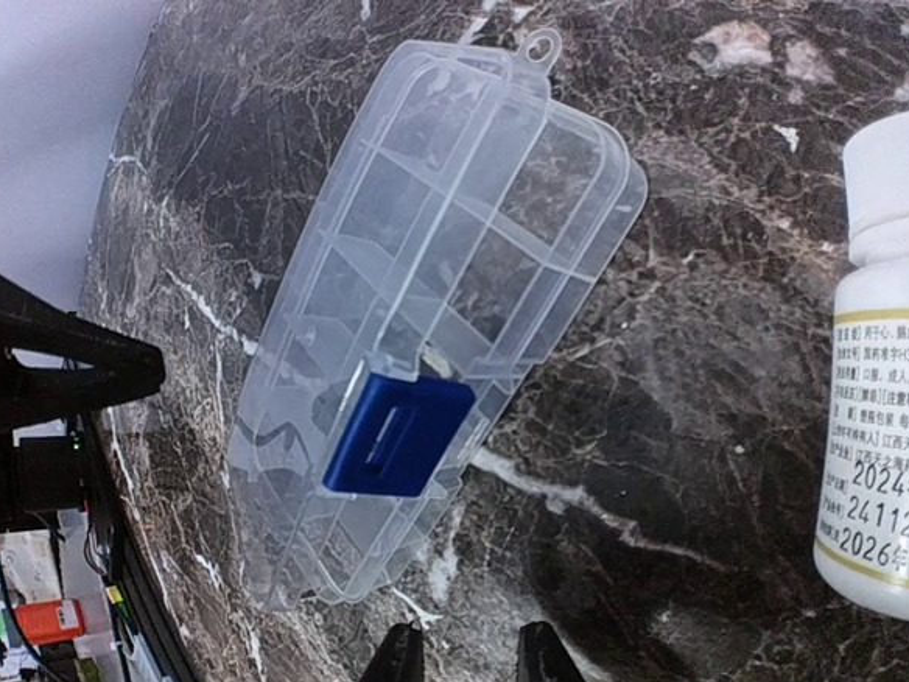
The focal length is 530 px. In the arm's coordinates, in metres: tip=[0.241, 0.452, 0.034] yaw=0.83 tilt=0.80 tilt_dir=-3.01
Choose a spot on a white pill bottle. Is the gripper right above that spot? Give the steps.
White pill bottle: at (898, 505)
Going straight down, the gripper lands at: (529, 611)
Error right in the picture ~ 0.068 m
Error up in the picture ~ 0.035 m
Picture right, in the arm's axes = (cos(yaw), sin(yaw)) = (cos(0.83), sin(0.83)) = (0.675, 0.738)
Picture up, in the arm's axes = (-sin(yaw), cos(yaw)) = (-0.738, 0.675)
Move = error right * picture right + error up * picture up = 0.068 * (0.675, 0.738) + 0.035 * (-0.738, 0.675) = (0.020, 0.074) m
Target = tip + move = (0.241, 0.452) + (0.020, 0.074) = (0.261, 0.526) m
Length of the move = sqrt(0.020**2 + 0.074**2) = 0.077 m
Lined up (within 0.02 m)? 0.077 >= 0.02, so no
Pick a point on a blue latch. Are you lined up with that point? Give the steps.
Blue latch: at (400, 428)
Going straight down, the gripper lands at: (529, 611)
Error right in the picture ~ -0.004 m
Error up in the picture ~ 0.043 m
Picture right, in the arm's axes = (cos(yaw), sin(yaw)) = (cos(0.83), sin(0.83)) = (0.675, 0.738)
Picture up, in the arm's axes = (-sin(yaw), cos(yaw)) = (-0.738, 0.675)
Move = error right * picture right + error up * picture up = -0.004 * (0.675, 0.738) + 0.043 * (-0.738, 0.675) = (-0.034, 0.026) m
Target = tip + move = (0.241, 0.452) + (-0.034, 0.026) = (0.207, 0.478) m
Length of the move = sqrt((-0.034)**2 + 0.026**2) = 0.043 m
Lined up (within 0.02 m)? 0.043 >= 0.02, so no
